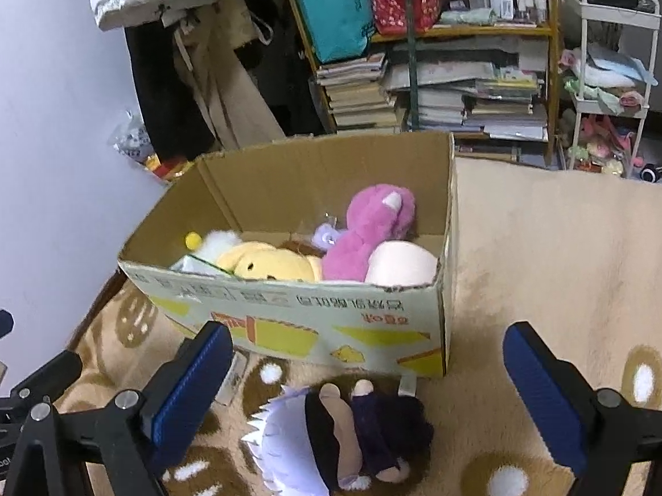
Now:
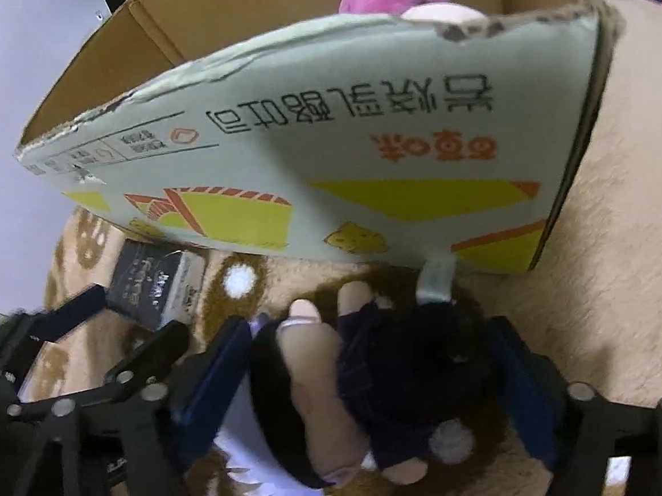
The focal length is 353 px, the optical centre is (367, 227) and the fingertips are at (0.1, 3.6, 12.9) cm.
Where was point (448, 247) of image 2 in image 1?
[395, 360]
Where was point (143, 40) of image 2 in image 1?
[206, 194]
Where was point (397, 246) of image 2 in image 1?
[369, 359]
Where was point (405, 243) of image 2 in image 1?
[373, 357]
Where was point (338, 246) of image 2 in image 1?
[338, 357]
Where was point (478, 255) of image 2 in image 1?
[412, 365]
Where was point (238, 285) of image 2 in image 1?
[270, 375]
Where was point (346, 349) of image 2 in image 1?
[357, 413]
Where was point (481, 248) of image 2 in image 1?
[413, 362]
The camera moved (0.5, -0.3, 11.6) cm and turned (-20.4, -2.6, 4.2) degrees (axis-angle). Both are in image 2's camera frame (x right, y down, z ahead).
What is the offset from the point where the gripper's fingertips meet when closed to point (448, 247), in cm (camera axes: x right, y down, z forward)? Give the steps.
Match in image 1: (395, 360)
Lens distortion: small
Corrected for the turn = (395, 360) rotated by (20.4, 2.6, -4.2) degrees = (414, 226)
Disparity in x = 414 - 448 = -34 px
Pixels from centre = 414 - 367 = 47 px
Depth = (focal length · move right - pixels from centre · move ahead) / disparity = (353 · 0.5 - 47 · 11.6) / (-34) = (176.5 - 545.2) / (-34) = -368.7 / (-34) = 10.8 cm
Right of the camera = (x - centre x) · depth / focal length = (448 - 367) · 10.8 / 353 = 2.5 cm
Down from the camera = (y - centre y) · depth / focal length = (247 - 227) · 10.8 / 353 = 0.6 cm
From the fingertips = (right, down, depth) - fingertips = (2.5, 0.6, 10.8) - (0.1, 3.6, 12.9) = (2.4, -3.0, -2.1) cm
Between the fingers? no
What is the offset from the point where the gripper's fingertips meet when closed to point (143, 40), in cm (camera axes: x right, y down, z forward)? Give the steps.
Match in image 1: (206, 194)
Lens distortion: too large to triangulate
Estimated depth ≈ 18.8 cm
Right of the camera ≈ -16.1 cm
Down from the camera ≈ -13.4 cm
From the fingertips = (right, down, depth) - fingertips = (-16.1, -13.4, 18.8) - (0.1, 3.6, 12.9) = (-16.2, -17.0, 5.9) cm
Between the fingers? no
